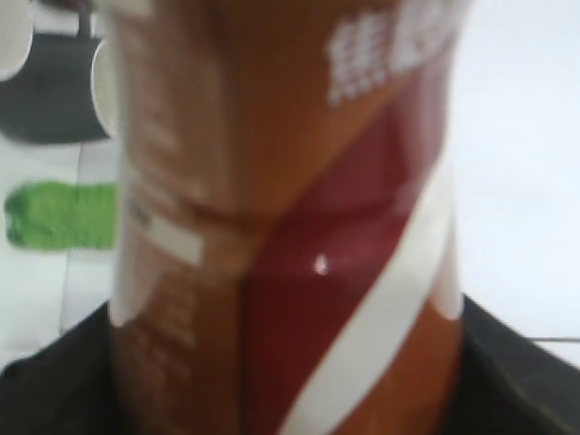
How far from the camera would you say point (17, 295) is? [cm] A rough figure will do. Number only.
39
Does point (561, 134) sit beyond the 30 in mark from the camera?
no
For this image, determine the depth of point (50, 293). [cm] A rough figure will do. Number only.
42
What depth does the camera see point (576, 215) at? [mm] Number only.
520
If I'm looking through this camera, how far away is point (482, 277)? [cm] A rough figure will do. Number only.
55
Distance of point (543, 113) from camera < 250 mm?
no
